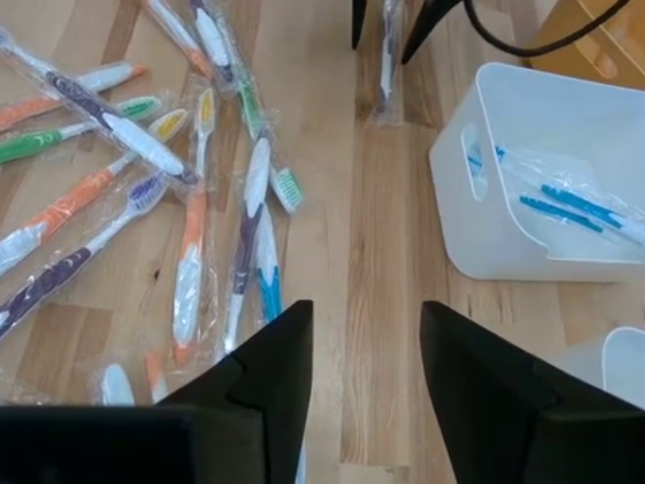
To aim the arm at the white bin @ (536, 112), jog it 15.8 cm right and 3.3 cm up.
The fingertips would draw even with the plastic-wrapped toothbrush @ (121, 129) after a forward move of 17.9 cm.
Judging by the wrist camera, the tool tip reaches alignment with the plastic-wrapped toothbrush @ (121, 129) by moving up.
The left-right offset of the plastic-wrapped toothbrush @ (121, 129) with respect to the end effector is 13.7 cm left.
